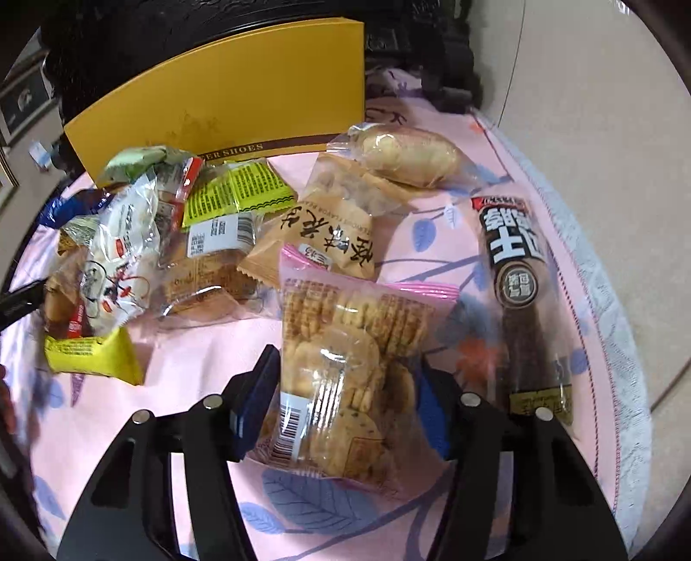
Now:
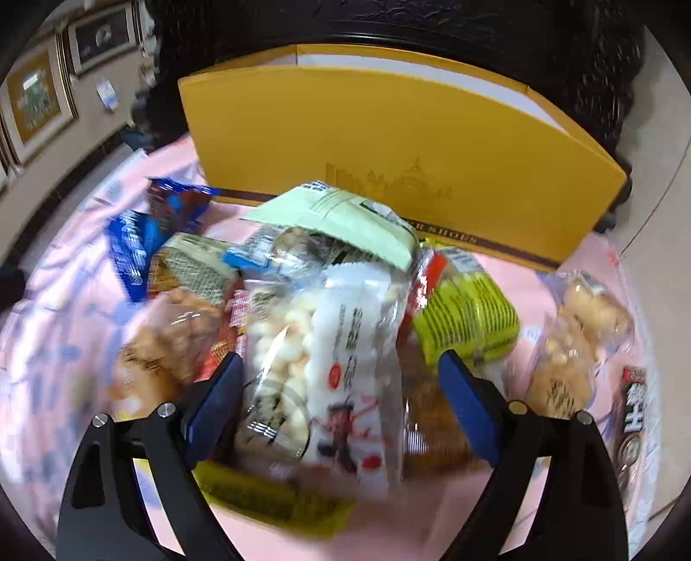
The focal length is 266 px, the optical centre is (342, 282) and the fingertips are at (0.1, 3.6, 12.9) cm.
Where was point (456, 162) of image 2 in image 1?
[207, 98]
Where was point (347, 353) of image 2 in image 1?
[124, 231]
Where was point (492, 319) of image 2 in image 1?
[247, 188]
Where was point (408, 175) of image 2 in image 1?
[186, 123]
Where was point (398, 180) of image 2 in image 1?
[183, 129]
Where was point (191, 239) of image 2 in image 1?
[81, 217]
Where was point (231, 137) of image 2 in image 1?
[97, 149]
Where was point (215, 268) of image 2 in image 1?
[91, 227]
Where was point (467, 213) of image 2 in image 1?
[238, 127]
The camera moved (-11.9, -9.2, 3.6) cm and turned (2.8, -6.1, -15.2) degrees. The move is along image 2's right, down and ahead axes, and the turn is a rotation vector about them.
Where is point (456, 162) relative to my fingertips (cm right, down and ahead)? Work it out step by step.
Same point in image 1: (207, 98)
Lens distortion: too large to triangulate
Estimated depth ≈ 13.7 cm
Right of the camera ≈ 6.8 cm
Down from the camera ≈ -7.2 cm
From the fingertips = (right, down, depth) - fingertips = (6.8, -7.2, 13.7) - (0.1, 3.6, 12.9) = (6.7, -10.8, 0.8) cm
Is that point where the fingertips would close? no
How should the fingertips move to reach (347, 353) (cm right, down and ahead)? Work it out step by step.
Same point in image 1: (124, 231)
Lens distortion: too large to triangulate
Estimated depth ≈ 10.9 cm
Right of the camera = (x - centre x) × depth / focal length = (347 - 342) × 10.9 / 266 = 0.2 cm
Down from the camera = (y - centre y) × depth / focal length = (353 - 282) × 10.9 / 266 = 2.9 cm
From the fingertips = (right, down, depth) - fingertips = (0.2, 2.9, 10.9) - (0.1, 3.6, 12.9) = (0.1, -0.7, -2.0) cm
Is that point where the fingertips would close? maybe
